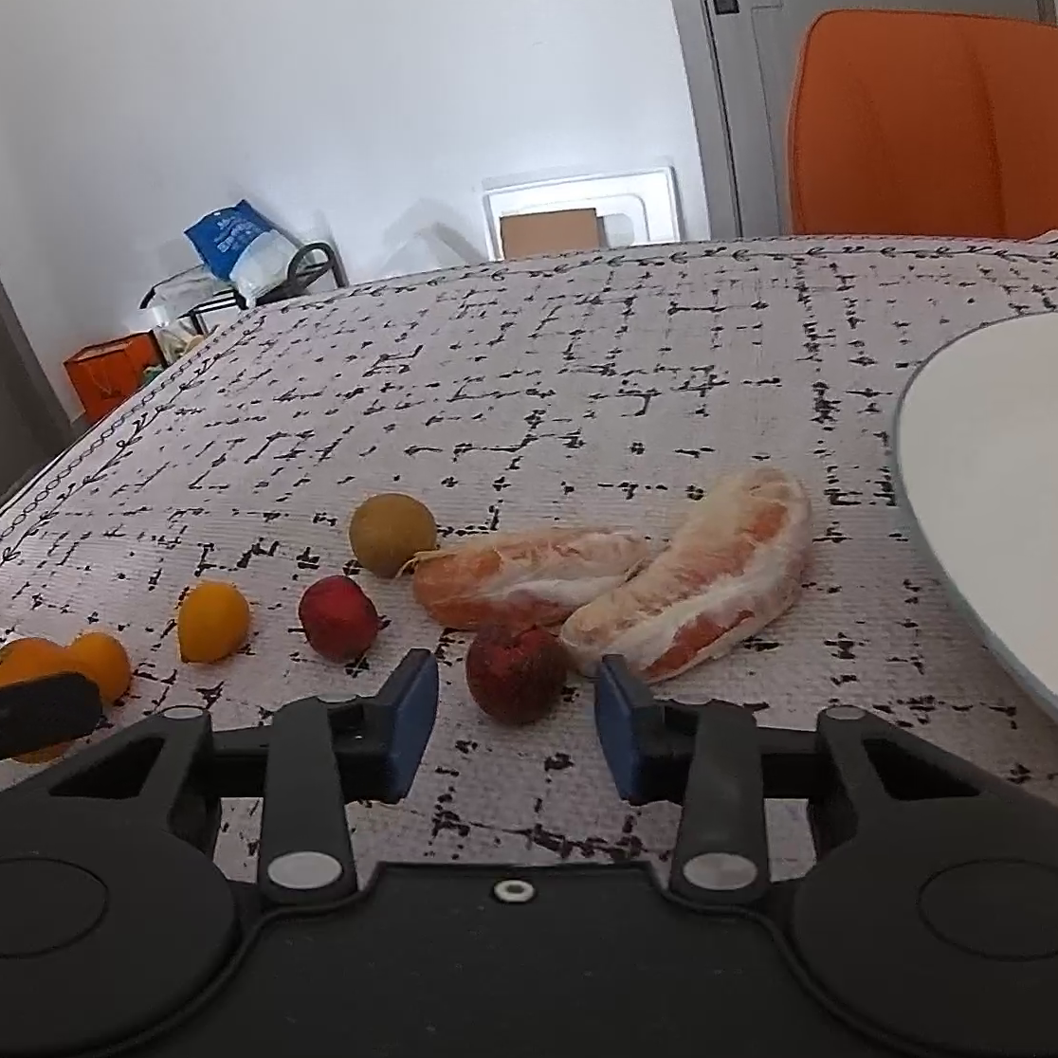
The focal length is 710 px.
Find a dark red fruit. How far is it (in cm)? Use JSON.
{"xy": [516, 669], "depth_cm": 16.4}
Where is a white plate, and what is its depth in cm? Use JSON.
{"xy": [1045, 480], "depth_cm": 17.3}
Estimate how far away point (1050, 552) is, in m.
0.156
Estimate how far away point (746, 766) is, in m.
0.076
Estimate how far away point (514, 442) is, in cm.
26.5
